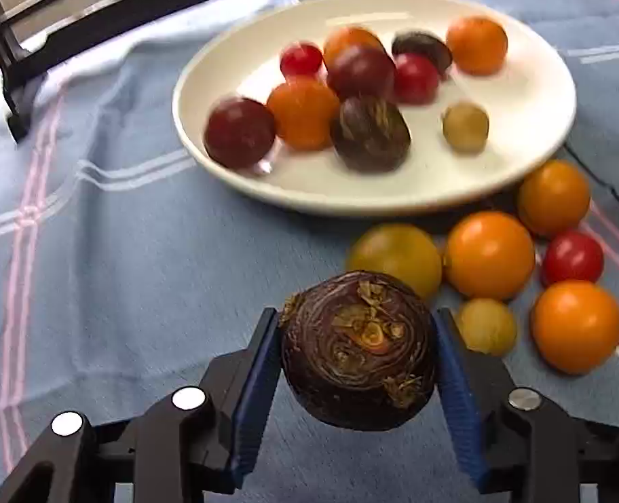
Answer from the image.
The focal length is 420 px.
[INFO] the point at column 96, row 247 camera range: 212 millimeters.
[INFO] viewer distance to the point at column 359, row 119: 199 millimeters.
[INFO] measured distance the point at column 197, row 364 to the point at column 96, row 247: 96 millimeters.
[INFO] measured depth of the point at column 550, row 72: 220 millimeters.
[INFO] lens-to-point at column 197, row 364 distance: 170 millimeters.
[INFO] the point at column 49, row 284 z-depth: 208 millimeters.
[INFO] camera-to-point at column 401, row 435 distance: 141 millimeters.
